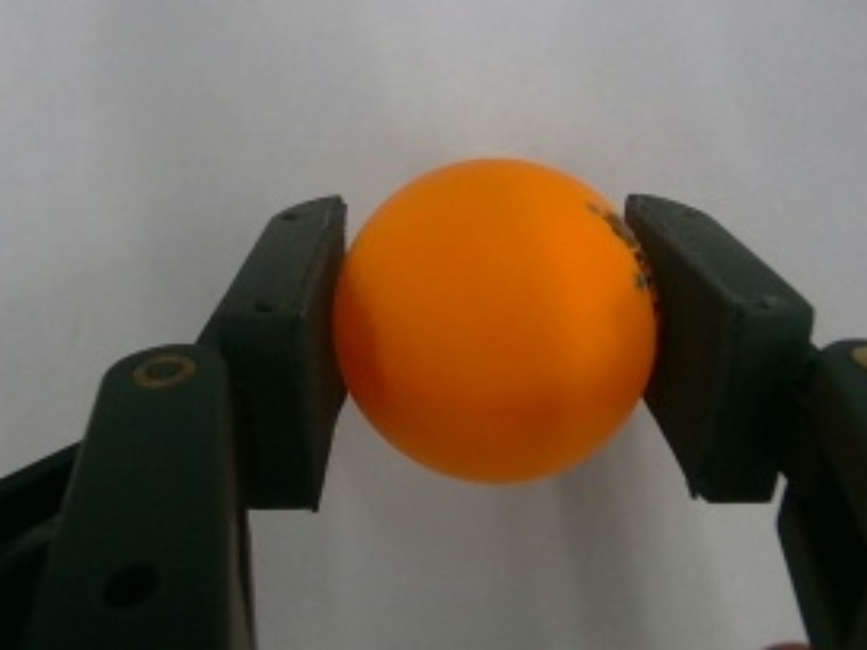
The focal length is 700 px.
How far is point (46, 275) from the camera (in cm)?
12.6
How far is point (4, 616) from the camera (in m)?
0.062
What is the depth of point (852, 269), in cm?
12.2
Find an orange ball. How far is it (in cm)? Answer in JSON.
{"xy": [495, 310], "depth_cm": 8.0}
